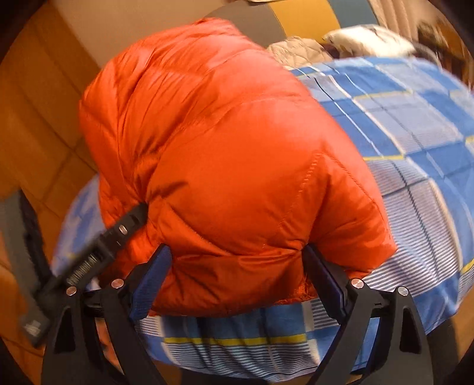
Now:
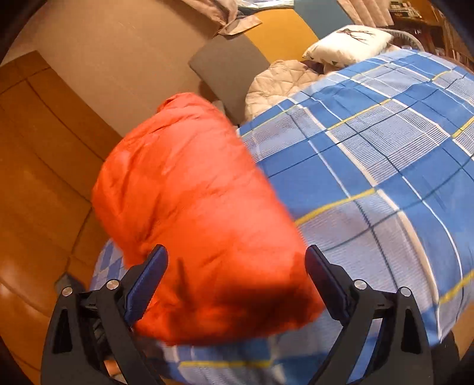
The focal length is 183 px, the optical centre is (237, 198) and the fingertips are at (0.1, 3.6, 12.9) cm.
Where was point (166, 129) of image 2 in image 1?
[204, 37]
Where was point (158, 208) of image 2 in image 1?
[185, 107]
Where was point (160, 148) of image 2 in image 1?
[200, 48]
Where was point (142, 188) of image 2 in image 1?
[164, 85]
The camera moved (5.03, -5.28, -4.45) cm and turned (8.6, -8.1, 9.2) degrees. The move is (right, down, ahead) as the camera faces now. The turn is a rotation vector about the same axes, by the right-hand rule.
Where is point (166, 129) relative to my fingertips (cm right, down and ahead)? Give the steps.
Match in image 1: (204, 37)
Lens distortion: too large to triangulate
Depth ≈ 19.9 cm
Right of the camera ≈ -8.6 cm
Down from the camera ≈ -8.4 cm
Offset = (right, down, depth) - fingertips = (-8.6, -8.4, 19.9) - (0.1, 3.6, 12.9) = (-8.7, -12.0, 7.0) cm
Between the fingers? no
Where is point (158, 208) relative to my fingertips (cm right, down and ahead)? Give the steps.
Match in image 1: (185, 107)
Lens distortion: too large to triangulate
Depth ≈ 16.9 cm
Right of the camera ≈ -7.8 cm
Down from the camera ≈ 1.0 cm
Offset = (right, down, depth) - fingertips = (-7.8, 1.0, 16.9) - (0.1, 3.6, 12.9) = (-7.9, -2.6, 4.0) cm
Between the fingers? no
